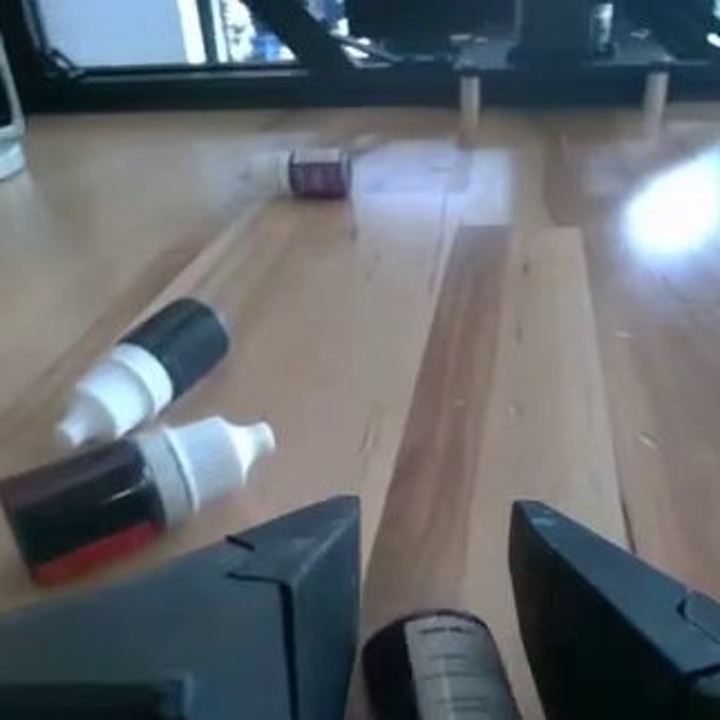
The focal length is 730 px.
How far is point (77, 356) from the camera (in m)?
0.243
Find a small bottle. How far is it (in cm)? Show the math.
Position in the image: (90, 504)
Endpoints: (126, 439), (160, 534)
Size in pixels = sqrt((160 - 126)^2 + (534 - 439)^2) = 101 px
Real size ≈ 2.2 cm
Depth = focal length * real size / size in pixels = 730 * 2.2 / 101 = 15.9 cm
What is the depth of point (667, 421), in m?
0.190
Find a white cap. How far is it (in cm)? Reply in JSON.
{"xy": [200, 455], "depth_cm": 15.7}
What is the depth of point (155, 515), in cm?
15.5
